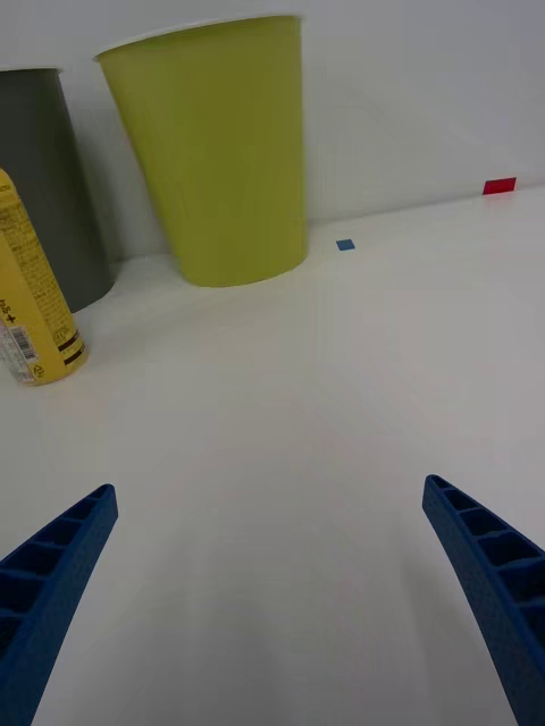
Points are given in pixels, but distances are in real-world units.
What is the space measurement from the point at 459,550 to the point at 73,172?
49.9 centimetres

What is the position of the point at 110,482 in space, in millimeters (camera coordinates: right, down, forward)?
(-95, 70, 263)

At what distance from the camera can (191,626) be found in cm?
18.4

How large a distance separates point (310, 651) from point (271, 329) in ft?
0.87

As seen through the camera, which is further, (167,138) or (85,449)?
(167,138)

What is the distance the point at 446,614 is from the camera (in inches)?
6.77

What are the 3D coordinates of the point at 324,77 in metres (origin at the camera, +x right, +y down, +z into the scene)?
(0.065, -0.350, 0.538)

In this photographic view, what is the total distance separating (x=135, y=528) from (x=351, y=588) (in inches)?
4.49

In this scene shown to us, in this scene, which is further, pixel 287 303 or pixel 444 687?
pixel 287 303

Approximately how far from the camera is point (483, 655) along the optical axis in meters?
0.16

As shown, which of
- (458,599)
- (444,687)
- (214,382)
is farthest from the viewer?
(214,382)

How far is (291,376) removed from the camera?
12.81 inches

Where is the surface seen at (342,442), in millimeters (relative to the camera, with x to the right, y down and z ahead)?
(42, 46, 260)

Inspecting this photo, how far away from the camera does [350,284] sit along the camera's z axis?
0.44 metres

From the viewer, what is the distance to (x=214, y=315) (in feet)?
1.42

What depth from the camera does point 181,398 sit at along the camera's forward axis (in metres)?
0.32

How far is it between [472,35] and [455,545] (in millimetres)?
627

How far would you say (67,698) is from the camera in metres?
0.17

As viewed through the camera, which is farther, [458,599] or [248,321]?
[248,321]

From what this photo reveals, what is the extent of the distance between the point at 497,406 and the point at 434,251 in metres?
0.27

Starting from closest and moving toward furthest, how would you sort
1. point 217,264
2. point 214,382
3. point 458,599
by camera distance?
point 458,599 < point 214,382 < point 217,264

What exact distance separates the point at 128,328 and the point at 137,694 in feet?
1.09

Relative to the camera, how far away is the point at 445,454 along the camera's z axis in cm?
24.0
